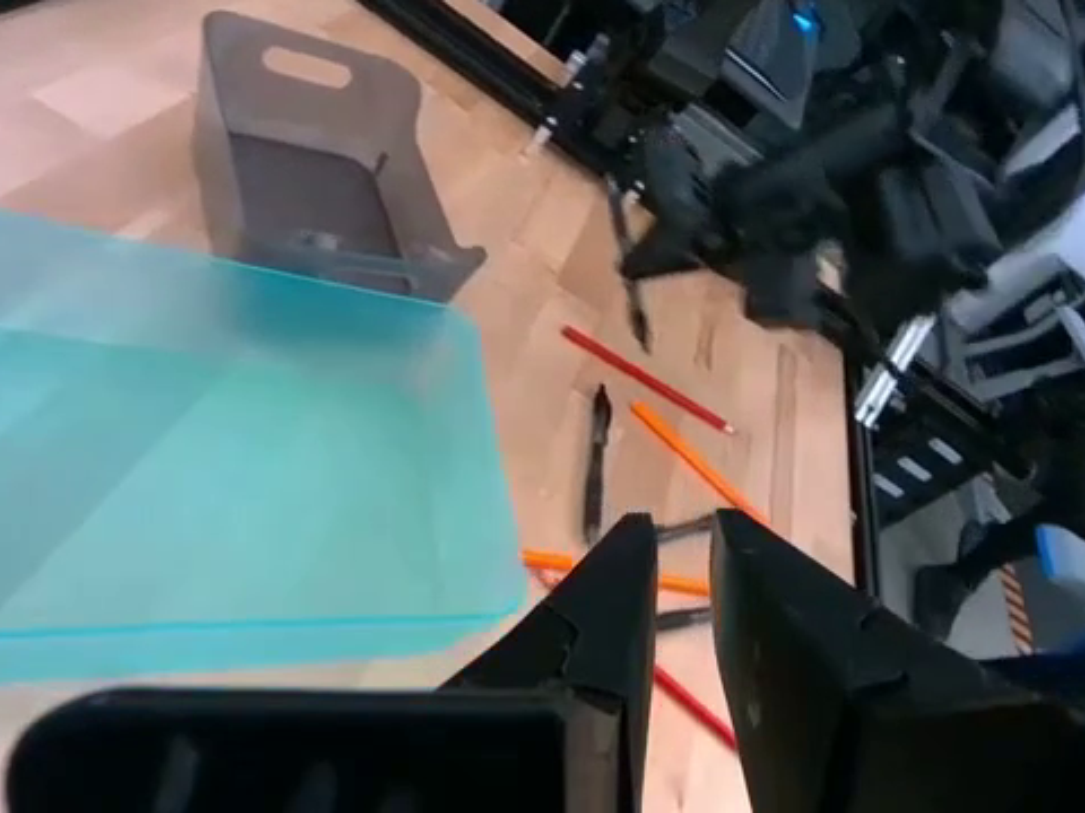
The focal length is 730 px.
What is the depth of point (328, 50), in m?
0.484
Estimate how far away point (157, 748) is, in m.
0.035
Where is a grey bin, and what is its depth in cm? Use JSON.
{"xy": [322, 202], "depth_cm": 50.6}
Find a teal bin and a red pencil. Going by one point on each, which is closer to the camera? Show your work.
Teal bin: pixel (186, 475), depth ≈ 35.5 cm
Red pencil: pixel (573, 335), depth ≈ 57.4 cm
Depths: 35.5 < 57.4
Closer: teal bin
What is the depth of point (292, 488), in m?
0.381
